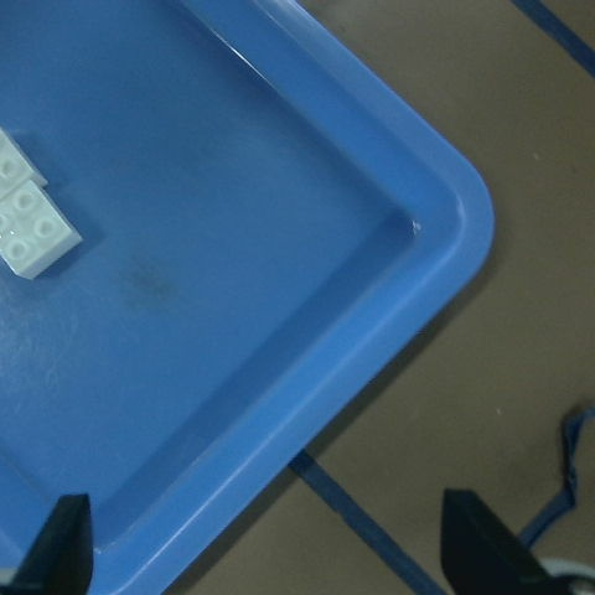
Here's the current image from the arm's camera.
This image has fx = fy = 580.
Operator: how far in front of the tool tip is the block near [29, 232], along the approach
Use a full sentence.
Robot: The gripper's remaining advance to be level with the block near [29, 232] is 11.1 centimeters.
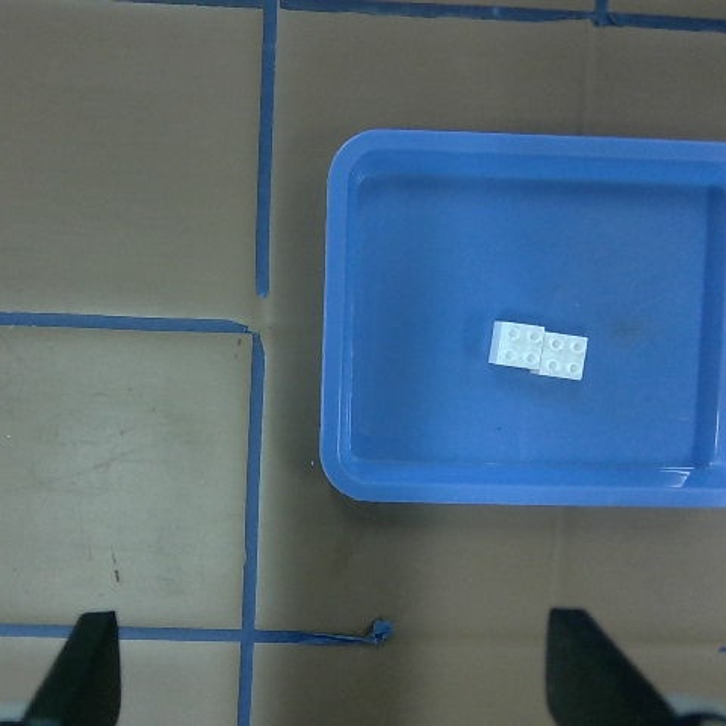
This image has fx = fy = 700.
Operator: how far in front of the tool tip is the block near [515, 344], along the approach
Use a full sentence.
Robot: The gripper's remaining advance to be level with the block near [515, 344] is 36.5 centimeters.
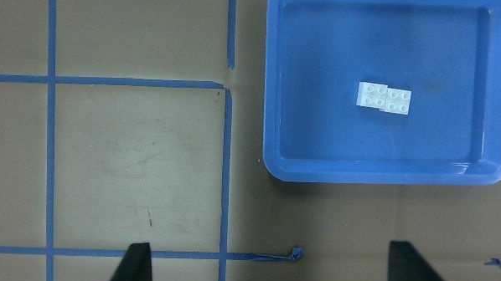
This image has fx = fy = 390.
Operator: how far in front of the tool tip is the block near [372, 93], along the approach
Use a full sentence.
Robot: The gripper's remaining advance to be level with the block near [372, 93] is 36.6 centimeters.
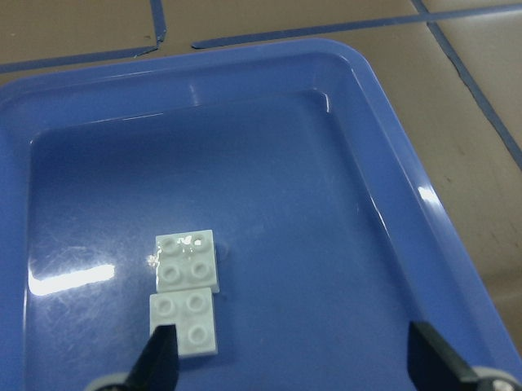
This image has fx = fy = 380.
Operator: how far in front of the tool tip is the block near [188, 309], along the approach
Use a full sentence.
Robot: The gripper's remaining advance to be level with the block near [188, 309] is 3.5 centimeters.
